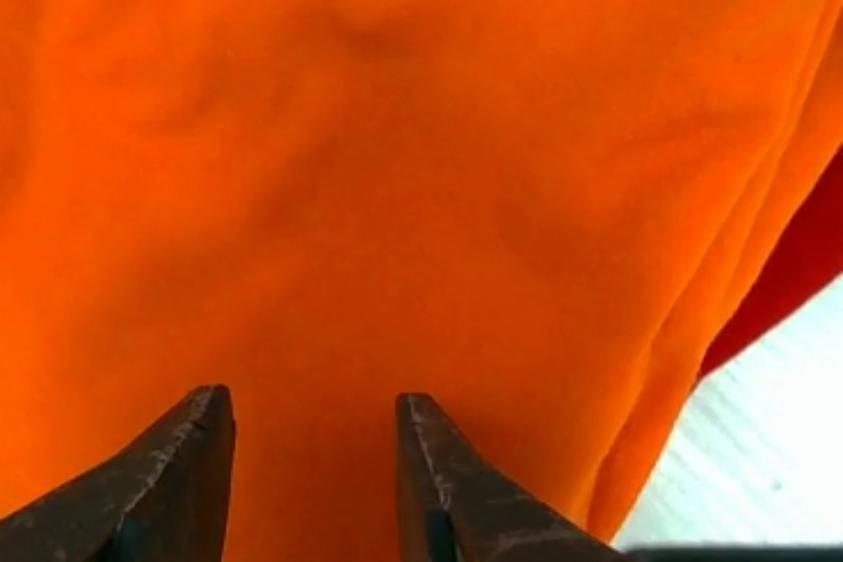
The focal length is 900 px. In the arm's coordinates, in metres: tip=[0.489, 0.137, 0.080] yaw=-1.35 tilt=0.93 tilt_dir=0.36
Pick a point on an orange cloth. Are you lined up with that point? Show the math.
Orange cloth: at (81, 85)
Where the gripper would land if it went straight down: (326, 405)
Offset right in the image ≈ -0.046 m
Offset up in the image ≈ 0.059 m
Image right, in the arm's axes = (cos(yaw), sin(yaw)) = (cos(-1.35), sin(-1.35)) = (0.219, -0.976)
Image up, in the arm's axes = (-sin(yaw), cos(yaw)) = (0.976, 0.219)
Move = offset right · image right + offset up · image up = -0.046 · (0.219, -0.976) + 0.059 · (0.976, 0.219) = (0.048, 0.058) m
Goal = tip + move = (0.489, 0.137) + (0.048, 0.058) = (0.537, 0.195) m
Length of the move = √(0.048² + 0.058²) = 0.075 m
Lined up (within 0.02 m)? 0.075 ≥ 0.02, so no
